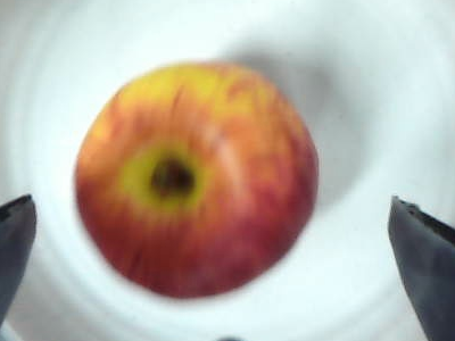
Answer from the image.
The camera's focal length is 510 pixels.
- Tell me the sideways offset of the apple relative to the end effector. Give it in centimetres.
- left by 0.7 cm
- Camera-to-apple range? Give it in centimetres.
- 13.2 cm
